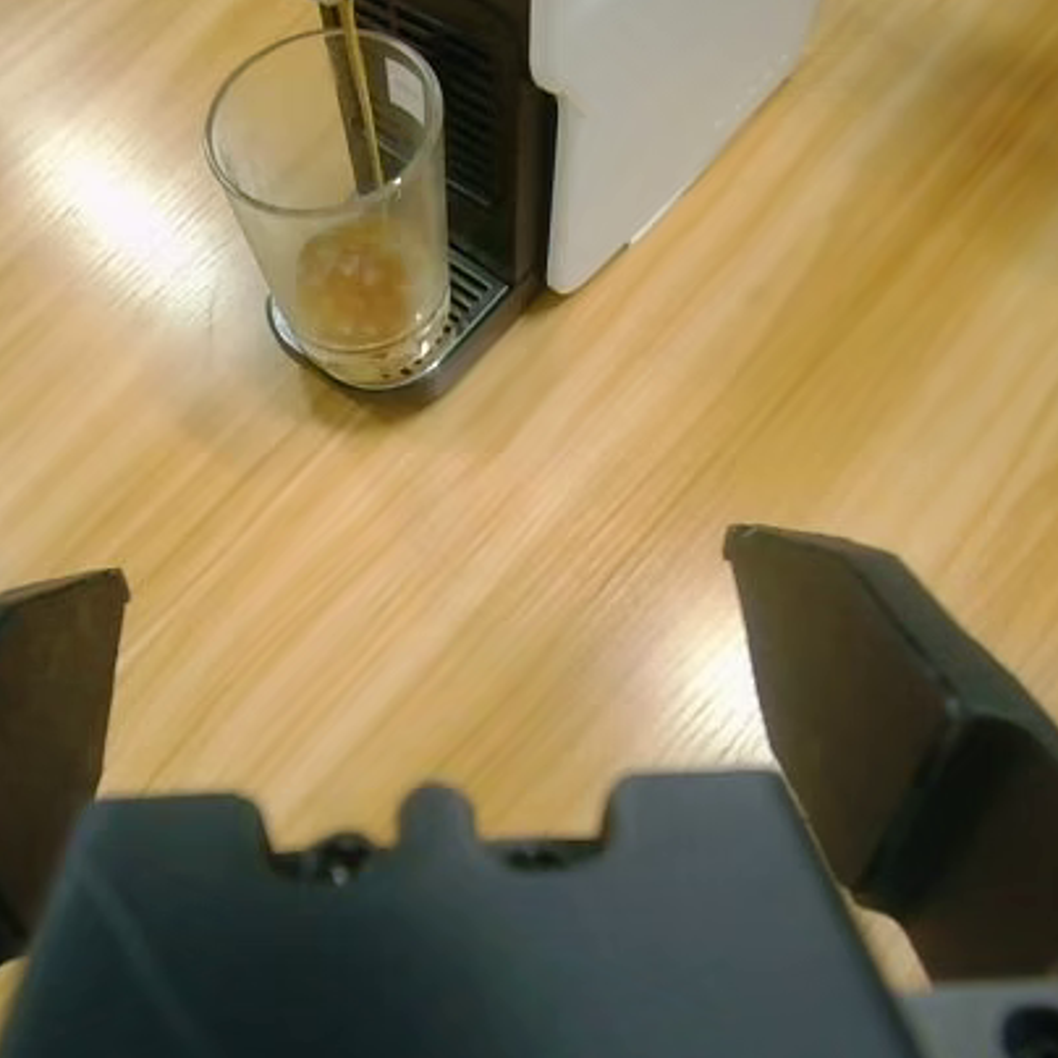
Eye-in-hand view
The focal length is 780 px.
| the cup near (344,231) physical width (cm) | 6 |
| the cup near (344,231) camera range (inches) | 9 |
